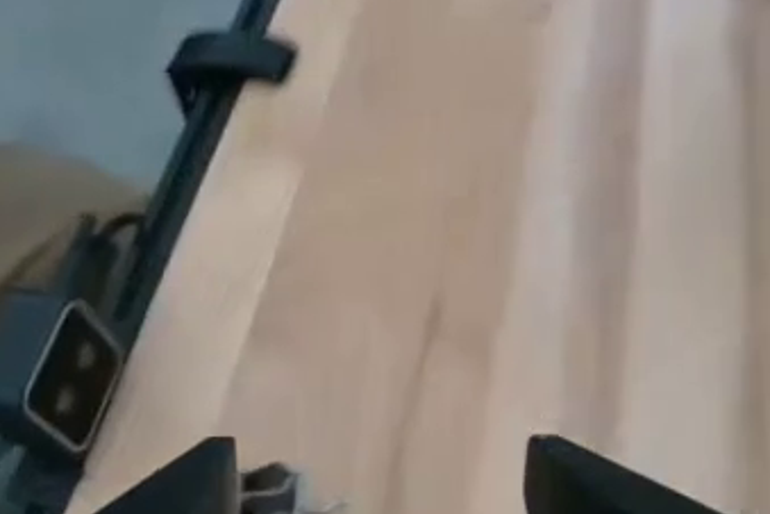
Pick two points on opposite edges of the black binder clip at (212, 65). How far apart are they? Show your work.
Physical size ≈ 5.7 cm
Endpoints: (172, 78), (285, 43)
Size in pixels = √((285 − 172)² + (78 − 43)²) = 118 px
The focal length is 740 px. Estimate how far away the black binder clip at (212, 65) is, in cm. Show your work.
Depth = focal length × physical size ÷ size in pixels = 740 × 5.7 ÷ 118 = 35.7 cm
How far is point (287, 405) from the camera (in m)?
0.268
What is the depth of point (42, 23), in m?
1.460
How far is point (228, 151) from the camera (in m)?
0.329
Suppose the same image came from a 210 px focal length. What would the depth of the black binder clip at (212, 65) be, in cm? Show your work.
Depth = focal length × physical size ÷ size in pixels = 210 × 5.7 ÷ 118 = 10.1 cm
